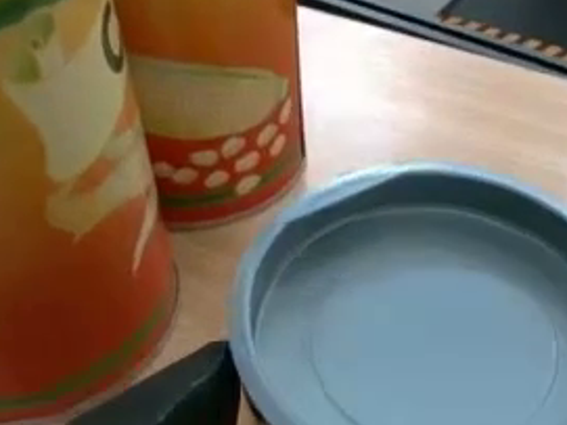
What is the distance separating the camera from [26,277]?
0.127 metres

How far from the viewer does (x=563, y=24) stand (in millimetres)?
1977

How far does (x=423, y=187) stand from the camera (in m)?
0.119

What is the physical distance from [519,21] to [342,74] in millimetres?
1908

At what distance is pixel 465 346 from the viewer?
100 mm

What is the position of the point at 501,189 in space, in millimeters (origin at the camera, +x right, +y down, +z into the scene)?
(38, -4, 114)

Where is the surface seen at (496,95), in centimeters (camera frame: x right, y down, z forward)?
(8.4, -4.6, 26.4)

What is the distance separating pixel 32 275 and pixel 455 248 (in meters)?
0.074

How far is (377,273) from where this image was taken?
112 millimetres

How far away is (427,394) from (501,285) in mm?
24

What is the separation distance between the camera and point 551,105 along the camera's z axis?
257mm

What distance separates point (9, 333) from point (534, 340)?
0.312 ft

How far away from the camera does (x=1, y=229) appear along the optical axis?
118mm

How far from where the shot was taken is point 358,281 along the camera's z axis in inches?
4.37

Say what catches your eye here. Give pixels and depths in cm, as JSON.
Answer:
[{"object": "small can", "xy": [434, 342], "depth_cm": 10.1}]
